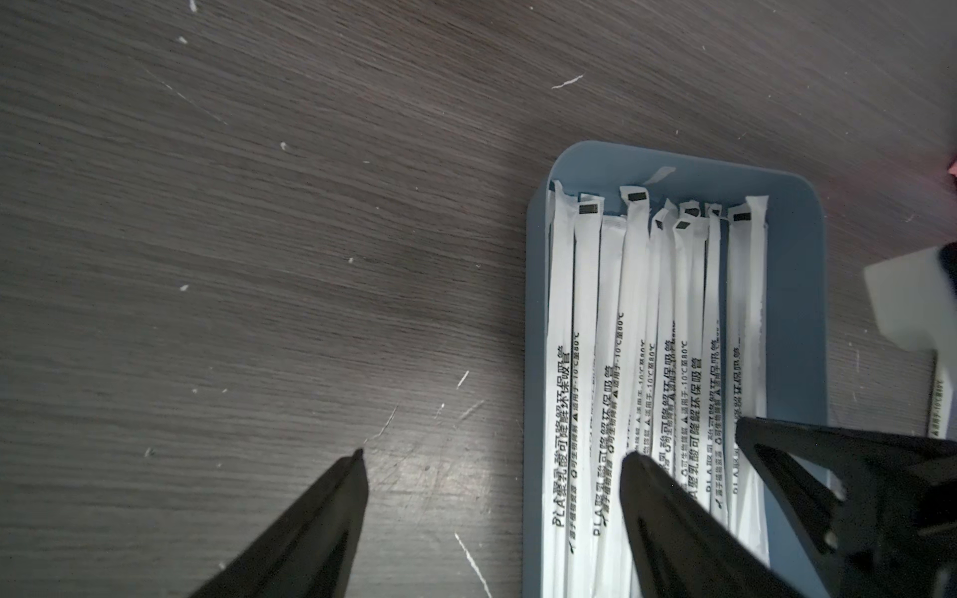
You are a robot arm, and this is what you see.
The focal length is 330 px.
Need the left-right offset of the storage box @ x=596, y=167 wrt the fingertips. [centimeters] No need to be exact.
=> right: 6 cm
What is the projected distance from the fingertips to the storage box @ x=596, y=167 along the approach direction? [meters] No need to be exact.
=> 0.12 m
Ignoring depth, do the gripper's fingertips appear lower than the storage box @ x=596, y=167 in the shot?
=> yes
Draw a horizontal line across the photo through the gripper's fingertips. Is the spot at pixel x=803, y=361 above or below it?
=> above
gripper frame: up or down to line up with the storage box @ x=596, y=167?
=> up
